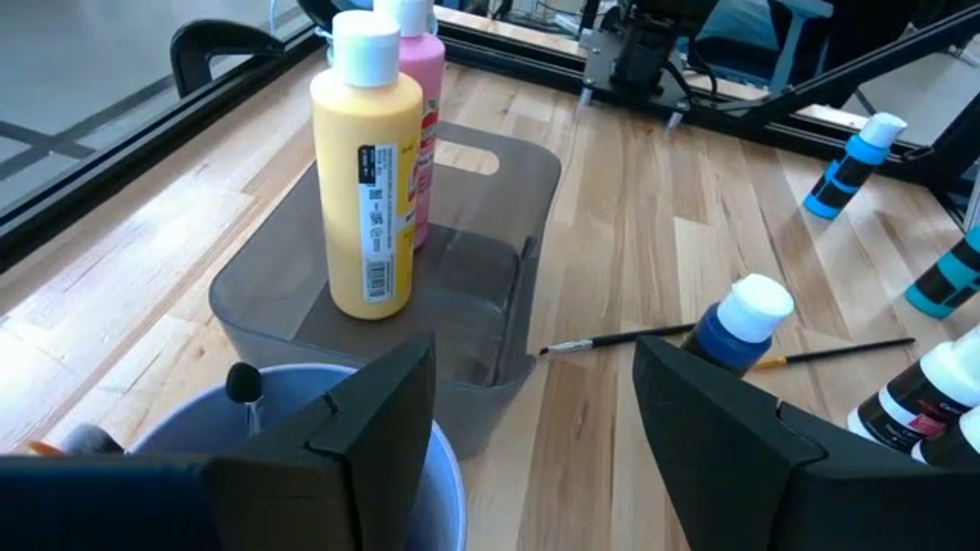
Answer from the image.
Prompt: If the image were rotated by 180 degrees, would the yellow bottle at (365, 97) lie to the left or right of the white cap at (757, 305)?
Response: Right

Prompt: If the white cap at (757, 305) were pushed straight toward the yellow bottle at (365, 97), which way would it move from the camera's view, right or left?
Response: Left

